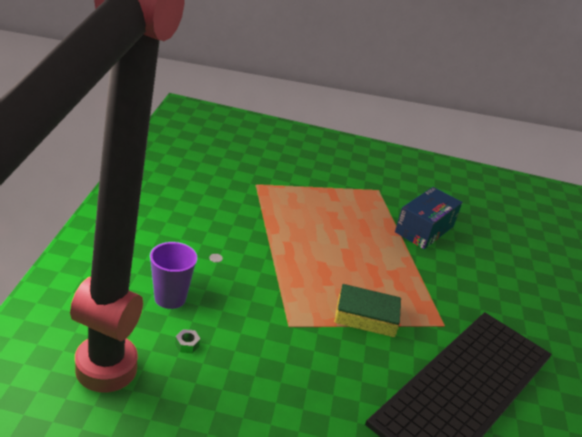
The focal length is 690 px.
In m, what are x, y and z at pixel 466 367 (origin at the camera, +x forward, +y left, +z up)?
(1.090, -0.278, -0.236)

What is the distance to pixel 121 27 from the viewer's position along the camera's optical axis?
675 mm

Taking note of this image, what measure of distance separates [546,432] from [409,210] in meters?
0.488

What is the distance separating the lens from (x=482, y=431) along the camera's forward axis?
3.240 feet

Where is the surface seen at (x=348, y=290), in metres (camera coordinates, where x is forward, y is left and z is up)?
(1.162, -0.098, -0.122)

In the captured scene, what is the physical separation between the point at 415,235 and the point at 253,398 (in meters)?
0.528

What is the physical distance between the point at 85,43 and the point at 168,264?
53.5cm

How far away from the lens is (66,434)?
88.9 cm

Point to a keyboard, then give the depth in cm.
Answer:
(463, 385), 105.3 cm

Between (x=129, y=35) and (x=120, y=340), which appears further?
(x=120, y=340)

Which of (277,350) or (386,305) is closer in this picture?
(277,350)

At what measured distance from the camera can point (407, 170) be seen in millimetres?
1614

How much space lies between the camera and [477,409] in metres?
1.022

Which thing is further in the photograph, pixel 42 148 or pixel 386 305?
pixel 42 148

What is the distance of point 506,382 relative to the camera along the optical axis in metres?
1.072

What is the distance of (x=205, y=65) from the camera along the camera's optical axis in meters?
4.128

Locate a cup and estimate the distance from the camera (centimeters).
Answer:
(169, 280), 106.3 centimeters

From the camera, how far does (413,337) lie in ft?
3.765

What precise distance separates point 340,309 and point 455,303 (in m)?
0.245
